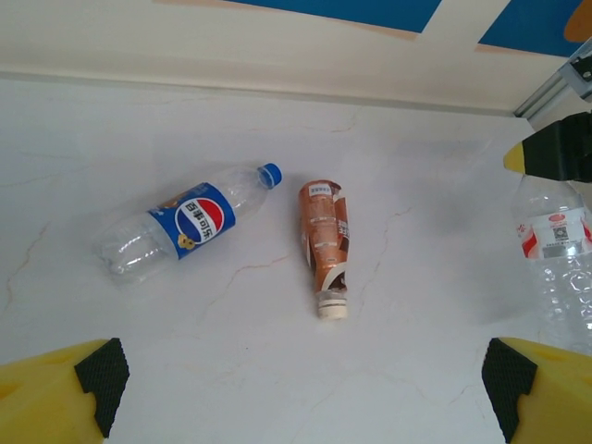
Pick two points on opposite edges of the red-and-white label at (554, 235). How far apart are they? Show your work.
Physical size ≈ 4.6 cm
Edges: (551, 213), (558, 255)
Size in the image = √((558 − 551)² + (255 − 213)²) = 43 px
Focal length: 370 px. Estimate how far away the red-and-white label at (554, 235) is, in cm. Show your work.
Distance = focal length × physical size / size in the image = 370 × 4.6 / 43 = 39.6 cm
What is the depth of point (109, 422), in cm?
8.9
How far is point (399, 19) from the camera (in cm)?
55.7
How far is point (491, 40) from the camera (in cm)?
63.8
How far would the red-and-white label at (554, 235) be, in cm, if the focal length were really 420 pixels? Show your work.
Distance = focal length × physical size / size in the image = 420 × 4.6 / 43 = 44.9 cm
